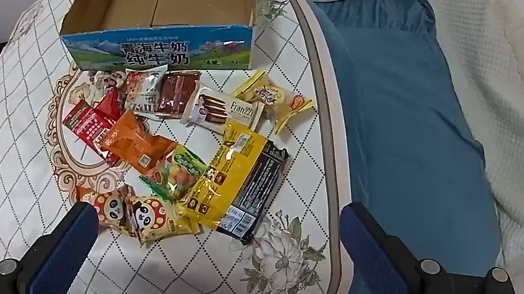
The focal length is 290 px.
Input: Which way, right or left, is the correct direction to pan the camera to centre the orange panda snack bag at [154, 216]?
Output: Left.
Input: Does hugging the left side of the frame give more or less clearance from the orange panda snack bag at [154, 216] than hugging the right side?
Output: Less.
